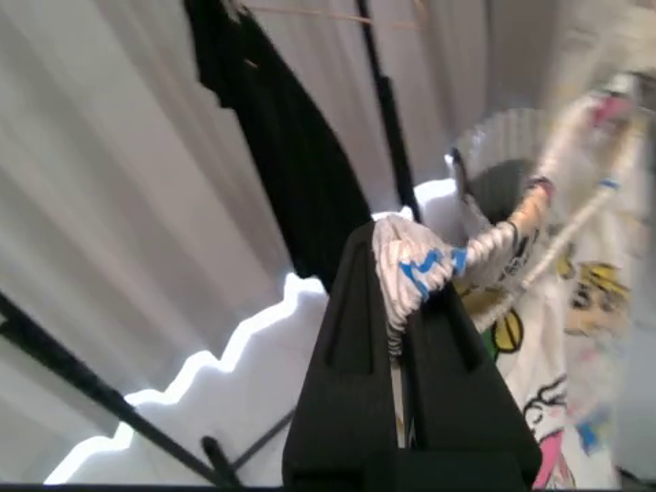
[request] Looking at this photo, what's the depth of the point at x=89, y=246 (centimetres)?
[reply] About 116.8 cm.
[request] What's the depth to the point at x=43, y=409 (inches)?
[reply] That's 49.1 in.
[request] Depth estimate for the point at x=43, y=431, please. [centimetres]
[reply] 127.0 cm, roughly.
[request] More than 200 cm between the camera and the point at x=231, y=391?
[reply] No.
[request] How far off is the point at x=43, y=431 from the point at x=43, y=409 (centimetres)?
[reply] Close to 7.7 cm.
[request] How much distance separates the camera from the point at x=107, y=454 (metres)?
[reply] 1.276 m, roughly.
